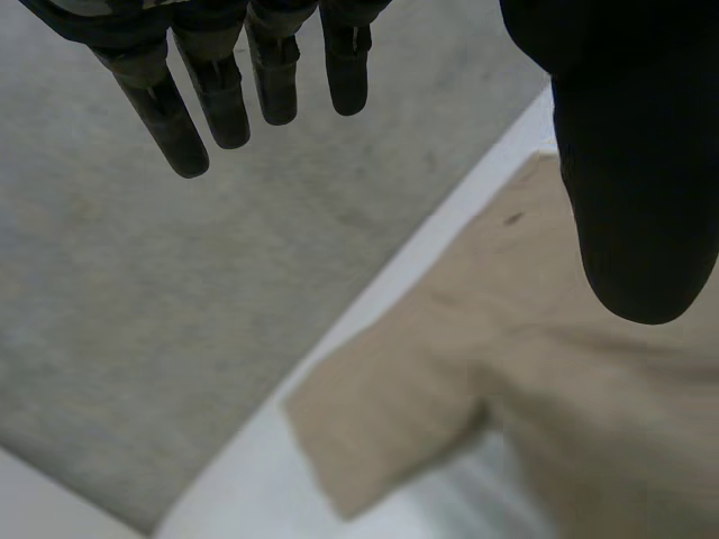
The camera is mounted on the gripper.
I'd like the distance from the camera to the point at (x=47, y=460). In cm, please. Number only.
63.7
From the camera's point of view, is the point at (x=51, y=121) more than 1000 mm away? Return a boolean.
False
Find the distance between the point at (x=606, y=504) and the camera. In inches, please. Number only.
9.3
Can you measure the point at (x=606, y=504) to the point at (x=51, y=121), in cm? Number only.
75.3
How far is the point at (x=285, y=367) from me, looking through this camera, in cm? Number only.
74.0
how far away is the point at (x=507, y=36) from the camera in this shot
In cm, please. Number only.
83.4
